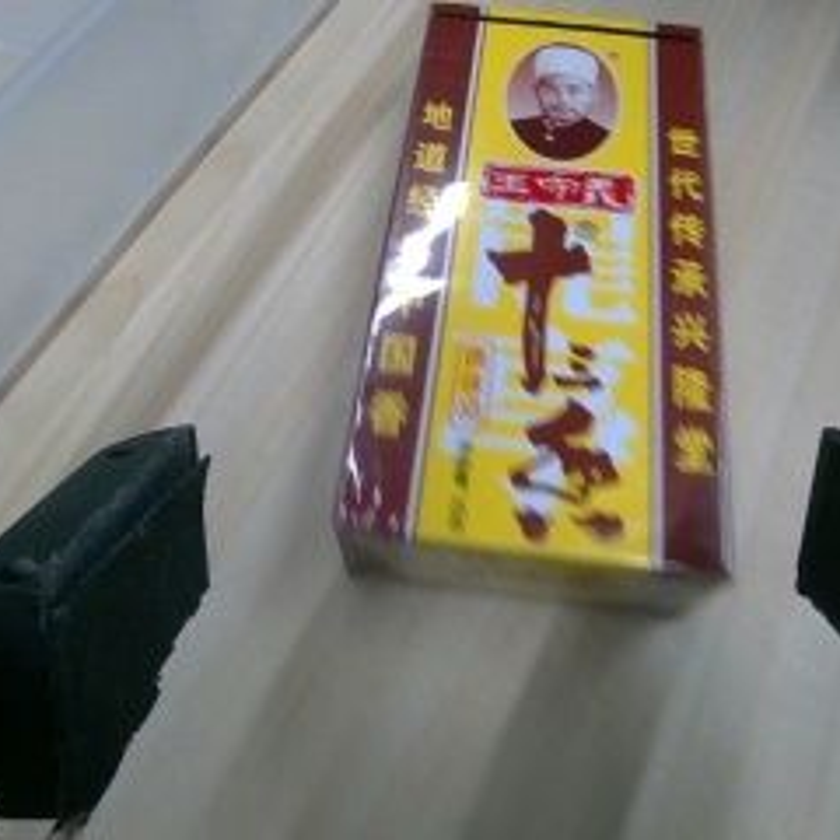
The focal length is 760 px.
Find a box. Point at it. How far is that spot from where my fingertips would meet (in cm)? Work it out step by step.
Where the fingertips would meet: at (502, 470), depth ~ 11.4 cm
Box: at (533, 481), depth ~ 11.4 cm
Forward = object depth - fingertip depth = 11.4 - 11.4 = 0.0 cm
Right of the fingertips ~ 0.5 cm
Down from the fingertips ~ 0.2 cm
Distance = sqrt(forward**2 + right**2 + down**2) = sqrt(0.0**2 + 0.5**2 + 0.2**2) = 0.5 cm
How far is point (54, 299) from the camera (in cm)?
14.5
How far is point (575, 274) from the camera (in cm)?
13.0
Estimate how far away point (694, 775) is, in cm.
12.1
